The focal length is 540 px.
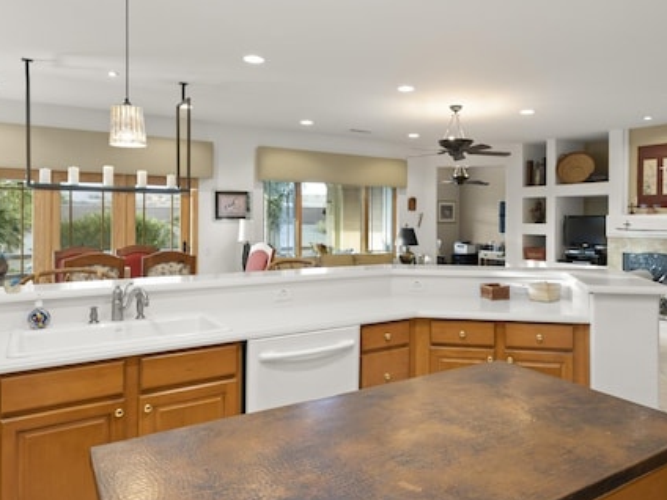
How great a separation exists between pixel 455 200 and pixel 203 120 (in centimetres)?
657

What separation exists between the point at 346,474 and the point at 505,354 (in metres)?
2.18

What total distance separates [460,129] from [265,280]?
488cm

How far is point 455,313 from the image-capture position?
300 centimetres

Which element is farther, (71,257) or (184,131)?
(184,131)

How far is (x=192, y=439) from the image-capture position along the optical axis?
1.20m

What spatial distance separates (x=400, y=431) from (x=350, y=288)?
233cm

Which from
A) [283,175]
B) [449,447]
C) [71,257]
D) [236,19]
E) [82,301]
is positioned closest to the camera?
[449,447]

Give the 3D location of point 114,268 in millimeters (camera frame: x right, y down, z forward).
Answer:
(-1830, 149, 4712)

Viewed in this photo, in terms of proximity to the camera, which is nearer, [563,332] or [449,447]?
[449,447]

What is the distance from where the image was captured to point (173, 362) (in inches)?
90.1

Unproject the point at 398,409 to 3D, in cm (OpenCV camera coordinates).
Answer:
(17, 40, 135)

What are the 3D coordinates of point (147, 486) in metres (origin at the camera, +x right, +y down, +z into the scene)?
(-0.33, 0.42, 0.99)

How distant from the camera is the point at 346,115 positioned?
6.54 metres

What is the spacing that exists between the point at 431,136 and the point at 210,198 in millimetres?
3329

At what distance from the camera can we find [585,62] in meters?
4.09

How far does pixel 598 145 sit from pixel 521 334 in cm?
629

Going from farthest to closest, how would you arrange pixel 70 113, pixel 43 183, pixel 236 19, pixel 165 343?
pixel 70 113
pixel 43 183
pixel 236 19
pixel 165 343

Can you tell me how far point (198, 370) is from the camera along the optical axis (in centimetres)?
235

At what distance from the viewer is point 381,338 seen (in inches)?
115

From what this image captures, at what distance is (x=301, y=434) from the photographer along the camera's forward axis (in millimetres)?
1210

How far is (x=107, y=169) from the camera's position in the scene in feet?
14.1

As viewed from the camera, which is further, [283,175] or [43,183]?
[283,175]
